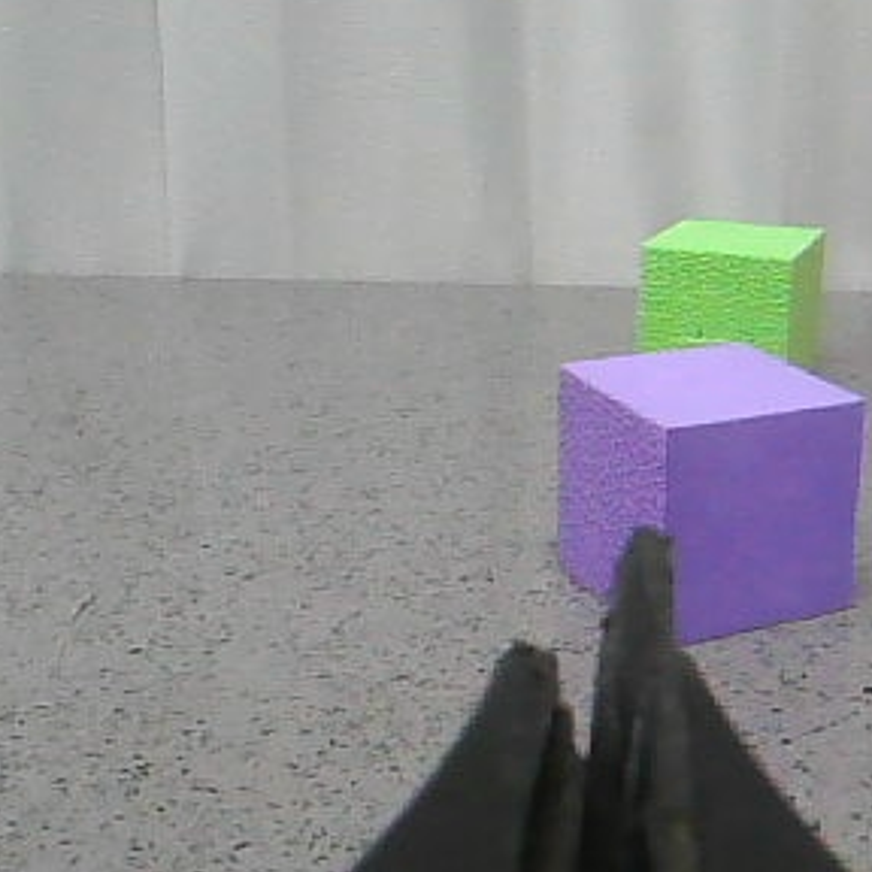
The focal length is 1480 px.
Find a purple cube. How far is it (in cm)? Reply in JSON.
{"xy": [725, 449], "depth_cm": 36.5}
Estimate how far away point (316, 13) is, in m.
0.723
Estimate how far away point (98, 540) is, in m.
0.435
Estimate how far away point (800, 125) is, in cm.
74.6
